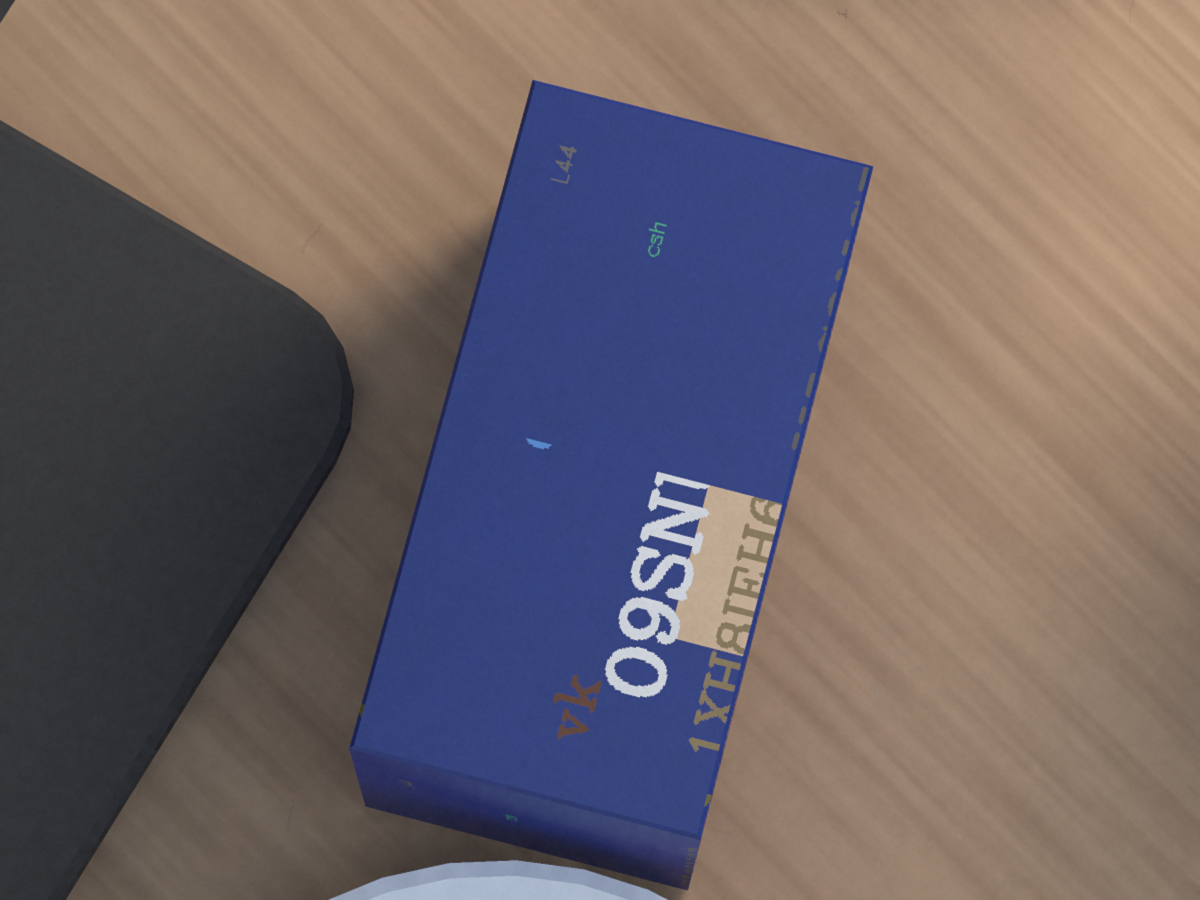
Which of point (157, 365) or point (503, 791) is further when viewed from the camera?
point (157, 365)

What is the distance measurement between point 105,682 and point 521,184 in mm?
139

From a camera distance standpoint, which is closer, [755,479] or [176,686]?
[755,479]

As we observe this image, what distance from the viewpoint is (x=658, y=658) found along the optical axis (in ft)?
2.959

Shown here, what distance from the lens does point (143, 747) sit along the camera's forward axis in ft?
3.182

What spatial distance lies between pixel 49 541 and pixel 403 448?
0.075 meters

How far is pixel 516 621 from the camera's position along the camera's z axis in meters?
0.903

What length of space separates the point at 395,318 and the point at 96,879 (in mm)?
131

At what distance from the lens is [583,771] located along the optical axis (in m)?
0.897

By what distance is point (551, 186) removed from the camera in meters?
0.920

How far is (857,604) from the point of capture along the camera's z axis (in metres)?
0.987

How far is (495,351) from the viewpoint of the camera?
0.914 metres

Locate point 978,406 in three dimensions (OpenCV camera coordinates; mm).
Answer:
(78, -9, 996)

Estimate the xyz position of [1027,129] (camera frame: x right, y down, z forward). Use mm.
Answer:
(89, -67, 1009)

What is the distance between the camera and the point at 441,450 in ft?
2.984

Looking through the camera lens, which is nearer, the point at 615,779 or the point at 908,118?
the point at 615,779

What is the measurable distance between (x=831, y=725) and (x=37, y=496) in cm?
16.8

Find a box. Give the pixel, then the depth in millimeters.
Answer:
[607, 484], 909 millimeters
